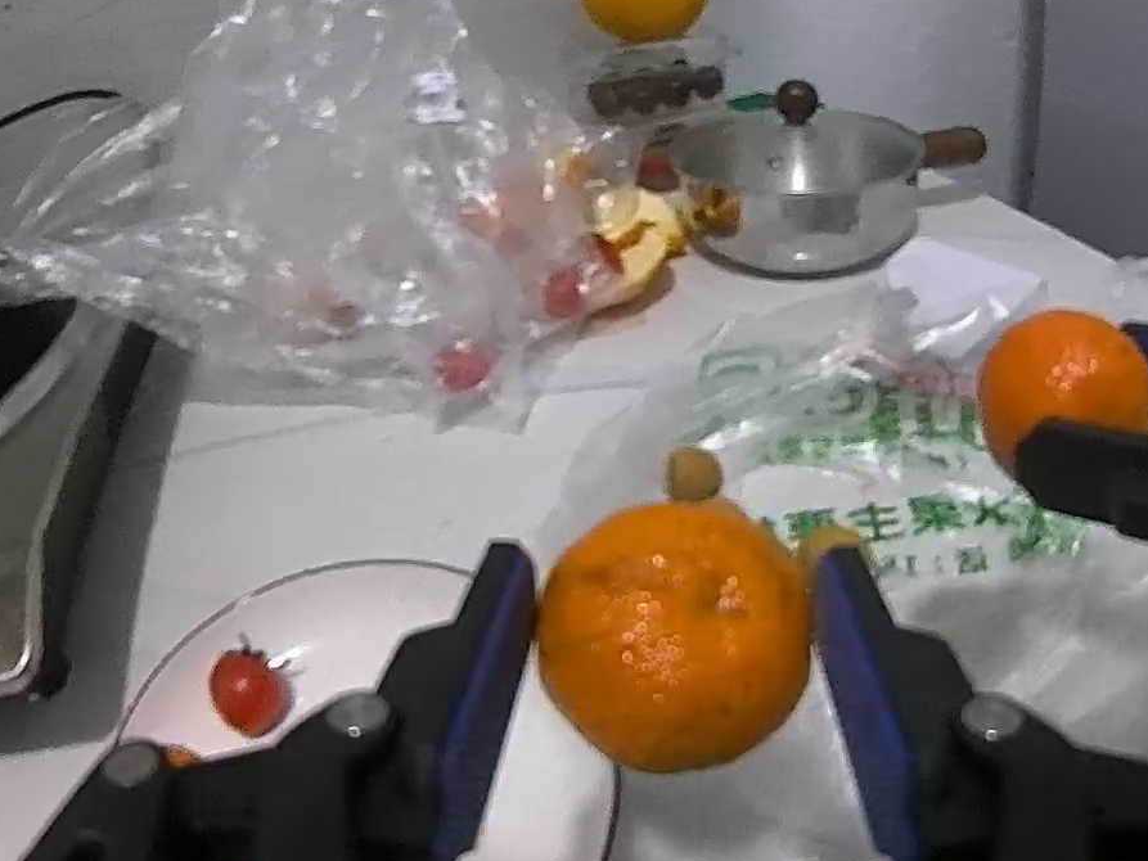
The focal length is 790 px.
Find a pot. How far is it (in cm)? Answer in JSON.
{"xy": [805, 186], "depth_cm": 45.5}
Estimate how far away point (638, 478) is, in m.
0.293
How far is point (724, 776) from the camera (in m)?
0.223
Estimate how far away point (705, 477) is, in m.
0.308
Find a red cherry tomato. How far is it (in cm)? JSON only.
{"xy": [248, 692], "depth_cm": 22.6}
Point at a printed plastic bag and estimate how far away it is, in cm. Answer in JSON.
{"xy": [349, 210], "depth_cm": 36.0}
